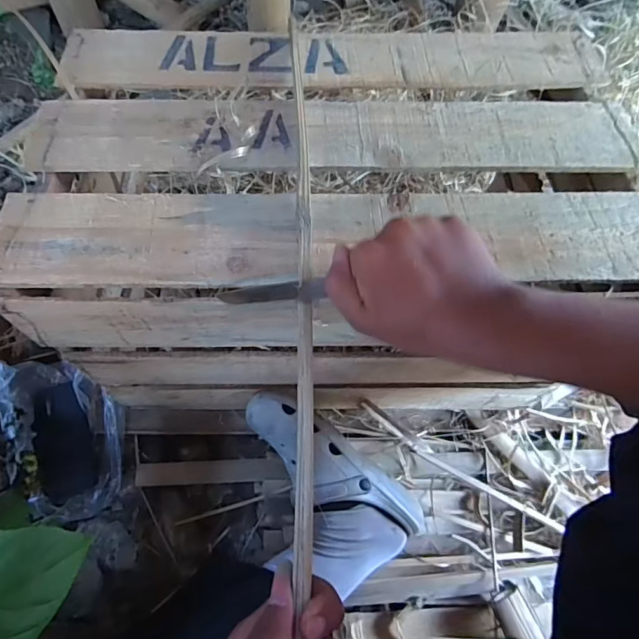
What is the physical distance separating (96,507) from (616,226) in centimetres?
70.1

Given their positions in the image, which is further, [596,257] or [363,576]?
[363,576]

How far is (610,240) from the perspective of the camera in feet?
1.264

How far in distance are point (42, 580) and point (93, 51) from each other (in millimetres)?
507

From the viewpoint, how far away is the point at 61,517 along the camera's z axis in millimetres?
589

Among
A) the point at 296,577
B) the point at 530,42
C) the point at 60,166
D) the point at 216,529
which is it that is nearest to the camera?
the point at 296,577

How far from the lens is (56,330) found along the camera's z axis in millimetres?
380

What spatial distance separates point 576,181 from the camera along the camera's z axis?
1.759ft

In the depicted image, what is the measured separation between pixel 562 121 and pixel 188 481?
2.115ft

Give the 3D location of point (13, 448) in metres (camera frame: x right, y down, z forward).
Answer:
(-0.430, 0.180, 0.571)

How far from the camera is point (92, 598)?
1.769ft

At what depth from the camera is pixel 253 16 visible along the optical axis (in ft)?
2.735

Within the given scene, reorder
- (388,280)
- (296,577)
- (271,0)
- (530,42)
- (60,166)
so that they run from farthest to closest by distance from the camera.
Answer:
(271,0) > (530,42) > (60,166) > (388,280) > (296,577)

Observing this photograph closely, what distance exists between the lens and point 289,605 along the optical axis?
232mm

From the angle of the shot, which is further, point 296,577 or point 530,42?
point 530,42

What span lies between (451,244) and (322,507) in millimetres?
377

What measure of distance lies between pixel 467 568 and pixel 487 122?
563 millimetres

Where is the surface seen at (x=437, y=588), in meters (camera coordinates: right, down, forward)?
(0.153, 0.359, 0.605)

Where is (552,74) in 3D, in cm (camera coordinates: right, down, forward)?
(24.8, -26.5, 48.5)

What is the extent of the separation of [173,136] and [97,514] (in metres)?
0.527

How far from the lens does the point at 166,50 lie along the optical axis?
0.456 meters

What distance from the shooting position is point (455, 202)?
0.393 m
